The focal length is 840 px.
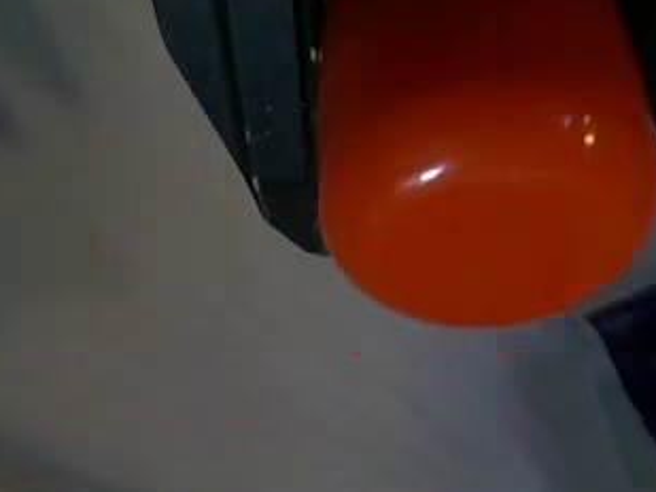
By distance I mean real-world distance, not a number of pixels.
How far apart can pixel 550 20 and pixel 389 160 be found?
0.055 feet

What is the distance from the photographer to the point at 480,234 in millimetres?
67

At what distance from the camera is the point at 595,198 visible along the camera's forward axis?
0.215ft

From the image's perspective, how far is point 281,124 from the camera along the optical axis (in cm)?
8.0

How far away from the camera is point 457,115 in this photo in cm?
6.2

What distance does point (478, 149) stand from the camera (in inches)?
2.44

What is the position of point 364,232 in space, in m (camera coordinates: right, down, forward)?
(0.003, -0.001, 0.068)

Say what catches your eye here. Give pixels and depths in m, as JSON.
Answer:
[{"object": "orange cap", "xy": [487, 128], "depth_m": 0.062}]

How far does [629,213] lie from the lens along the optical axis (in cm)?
6.7

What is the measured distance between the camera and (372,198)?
66 millimetres

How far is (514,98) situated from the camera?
6.2 cm

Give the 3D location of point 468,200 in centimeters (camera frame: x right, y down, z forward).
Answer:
(1.1, -0.3, 6.4)
